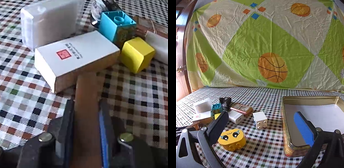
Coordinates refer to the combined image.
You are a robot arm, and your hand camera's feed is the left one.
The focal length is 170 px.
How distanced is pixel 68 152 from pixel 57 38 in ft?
0.502

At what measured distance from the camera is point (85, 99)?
11.9 cm

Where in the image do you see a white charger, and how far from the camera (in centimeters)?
[163, 46], 20.0 centimeters

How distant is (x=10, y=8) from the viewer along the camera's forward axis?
241 millimetres

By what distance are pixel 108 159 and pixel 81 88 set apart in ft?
0.219

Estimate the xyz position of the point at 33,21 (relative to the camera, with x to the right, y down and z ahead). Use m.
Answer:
(-0.050, -0.062, 0.154)

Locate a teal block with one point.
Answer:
(117, 25)

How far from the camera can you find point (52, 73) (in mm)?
139

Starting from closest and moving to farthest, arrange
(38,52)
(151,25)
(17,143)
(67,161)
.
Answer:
(67,161), (17,143), (38,52), (151,25)

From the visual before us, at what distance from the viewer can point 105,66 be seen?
0.176m

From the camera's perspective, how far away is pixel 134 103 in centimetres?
16.4

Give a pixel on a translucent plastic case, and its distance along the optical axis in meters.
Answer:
(49, 18), 0.164 meters

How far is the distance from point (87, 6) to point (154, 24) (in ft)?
0.396

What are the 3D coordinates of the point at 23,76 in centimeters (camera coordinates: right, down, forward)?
(-6.1, -0.6, 16.2)

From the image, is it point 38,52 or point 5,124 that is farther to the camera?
point 38,52

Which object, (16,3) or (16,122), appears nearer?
(16,122)

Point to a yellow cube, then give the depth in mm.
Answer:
(136, 54), 173 mm

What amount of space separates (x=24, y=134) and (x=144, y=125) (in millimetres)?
107

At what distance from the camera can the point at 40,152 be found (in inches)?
2.78

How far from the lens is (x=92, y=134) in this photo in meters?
0.100

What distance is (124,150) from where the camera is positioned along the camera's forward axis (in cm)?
7.6

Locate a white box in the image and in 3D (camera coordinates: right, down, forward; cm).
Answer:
(75, 58), at (-0.8, -2.4, 15.3)
